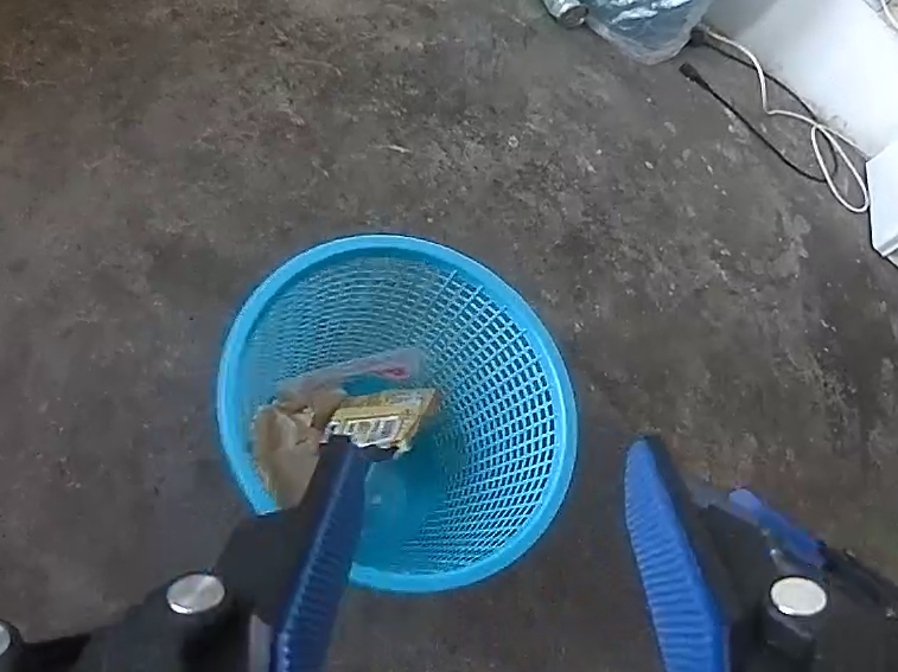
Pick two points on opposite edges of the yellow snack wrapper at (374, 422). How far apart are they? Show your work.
Physical size ≈ 9.0 cm
Endpoints: (326, 422), (424, 422)
Size in the image = 424 - 326 = 98 px
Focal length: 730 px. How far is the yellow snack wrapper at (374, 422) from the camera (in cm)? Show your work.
Depth = focal length * physical size / size in the image = 730 * 9.0 / 98 = 67.0 cm
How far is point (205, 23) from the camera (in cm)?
82.8
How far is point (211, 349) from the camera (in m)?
0.664
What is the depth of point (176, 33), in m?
0.804
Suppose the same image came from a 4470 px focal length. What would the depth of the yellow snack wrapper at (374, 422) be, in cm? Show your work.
Depth = focal length * physical size / size in the image = 4470 * 9.0 / 98 = 410.5 cm
